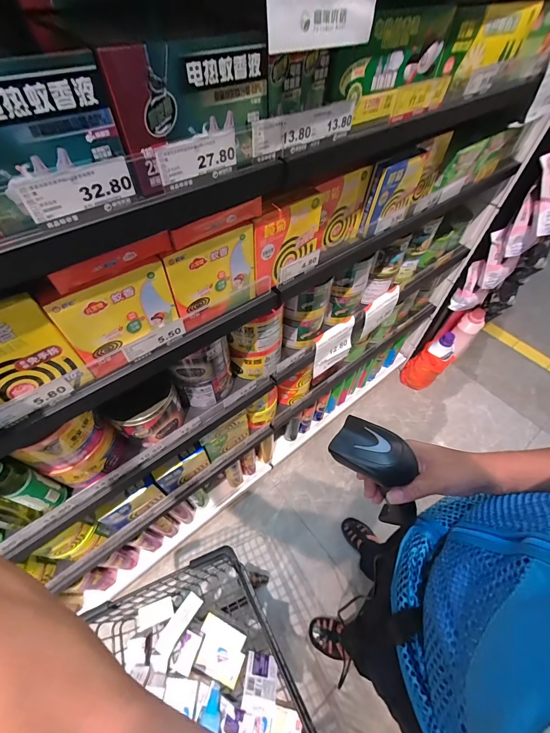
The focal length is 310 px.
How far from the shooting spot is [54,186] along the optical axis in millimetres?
261

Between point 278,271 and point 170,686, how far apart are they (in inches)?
31.56

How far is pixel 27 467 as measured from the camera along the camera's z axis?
0.488 m

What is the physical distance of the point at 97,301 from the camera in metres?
0.352

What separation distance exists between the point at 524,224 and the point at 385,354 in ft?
2.021

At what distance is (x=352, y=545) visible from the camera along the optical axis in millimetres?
1160

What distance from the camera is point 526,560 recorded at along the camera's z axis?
25.3 centimetres

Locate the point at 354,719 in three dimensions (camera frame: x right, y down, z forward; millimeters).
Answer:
(231, 1029, 902)

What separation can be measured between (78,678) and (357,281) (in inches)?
29.67

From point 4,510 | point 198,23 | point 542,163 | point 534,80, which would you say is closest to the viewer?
point 198,23

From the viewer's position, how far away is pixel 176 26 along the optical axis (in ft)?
1.398

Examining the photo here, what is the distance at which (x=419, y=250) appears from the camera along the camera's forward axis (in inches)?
35.37

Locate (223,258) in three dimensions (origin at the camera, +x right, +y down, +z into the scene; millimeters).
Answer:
(-71, -150, 428)

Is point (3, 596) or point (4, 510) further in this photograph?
point (4, 510)

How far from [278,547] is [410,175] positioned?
122.2 centimetres

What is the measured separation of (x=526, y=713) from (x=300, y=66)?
1.848 feet

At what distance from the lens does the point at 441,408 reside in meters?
1.499

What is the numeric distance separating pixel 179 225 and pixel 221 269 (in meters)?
0.093

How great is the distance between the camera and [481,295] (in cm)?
115.9

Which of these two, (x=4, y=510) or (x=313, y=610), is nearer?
(x=4, y=510)

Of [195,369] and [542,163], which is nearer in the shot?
[195,369]

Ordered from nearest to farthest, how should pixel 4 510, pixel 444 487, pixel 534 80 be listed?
pixel 444 487, pixel 4 510, pixel 534 80

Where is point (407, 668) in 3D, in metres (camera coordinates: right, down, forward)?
(0.152, 0.347, 0.355)
